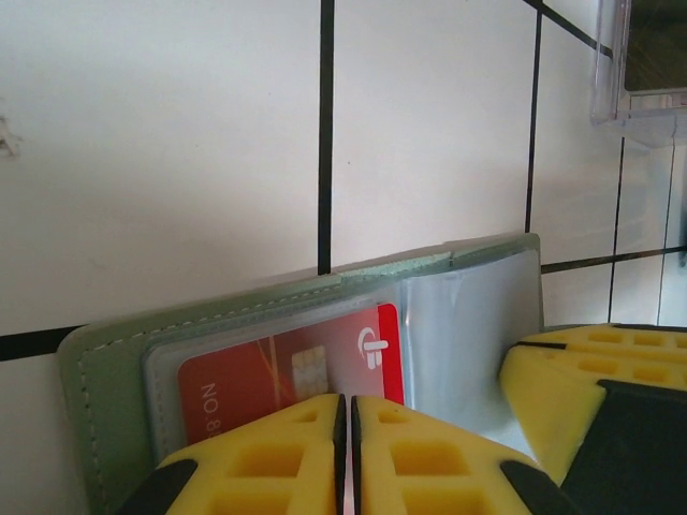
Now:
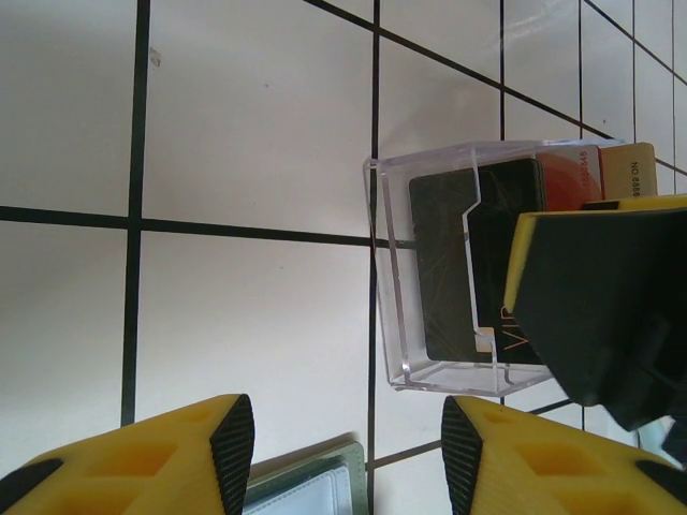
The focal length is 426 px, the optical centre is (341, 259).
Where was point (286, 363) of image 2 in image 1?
[466, 125]
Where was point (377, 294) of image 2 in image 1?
[539, 73]
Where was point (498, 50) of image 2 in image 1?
out of view
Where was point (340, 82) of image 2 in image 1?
out of view
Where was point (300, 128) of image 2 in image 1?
out of view
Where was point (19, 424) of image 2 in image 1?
[214, 106]
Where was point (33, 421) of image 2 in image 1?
[229, 107]
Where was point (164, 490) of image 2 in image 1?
on the gripper
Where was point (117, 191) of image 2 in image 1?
out of view
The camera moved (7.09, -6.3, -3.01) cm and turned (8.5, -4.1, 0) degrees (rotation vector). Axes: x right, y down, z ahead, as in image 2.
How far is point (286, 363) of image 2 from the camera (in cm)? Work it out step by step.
Match in image 1: (466, 125)
Lens distortion: small
Corrected for the turn = (466, 125) rotated by (-8.5, 4.1, 0) degrees = (495, 190)
Shift in x = 495 − 286 = 209 px
Pixels from centre = 495 − 341 = 154 px
Depth = (focal length × move right − pixels from centre × move ahead) ÷ shift = (426 × 7.09 − 154 × (-3.01)) ÷ 209 = (3020.34 − (-463.54)) ÷ 209 = 3483.88 ÷ 209 = 16.7 cm
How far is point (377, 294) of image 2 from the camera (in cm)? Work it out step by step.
Match in image 1: (539, 73)
Lens distortion: small
Corrected for the turn = (539, 73) rotated by (-8.5, 4.1, 0) degrees = (566, 139)
Shift in x = 566 − 377 = 189 px
Pixels from centre = 566 − 341 = 225 px
Depth = (focal length × move right − pixels from centre × move ahead) ÷ shift = (426 × 7.09 − 225 × (-3.01)) ÷ 189 = (3020.34 − (-677.25)) ÷ 189 = 3697.59 ÷ 189 = 19.6 cm
